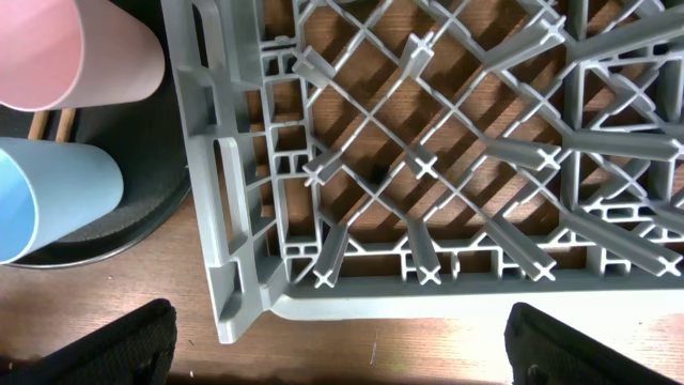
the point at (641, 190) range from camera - 21 cm
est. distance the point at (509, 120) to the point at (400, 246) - 11 cm
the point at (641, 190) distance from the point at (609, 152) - 5 cm
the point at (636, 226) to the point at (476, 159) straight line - 12 cm
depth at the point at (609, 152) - 19 cm
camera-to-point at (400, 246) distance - 25 cm
